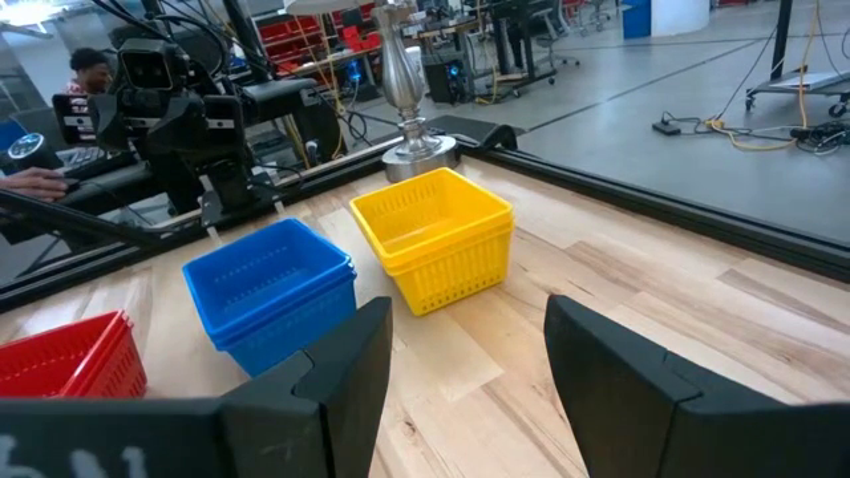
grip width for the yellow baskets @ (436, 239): 12 cm
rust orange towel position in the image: Not in frame
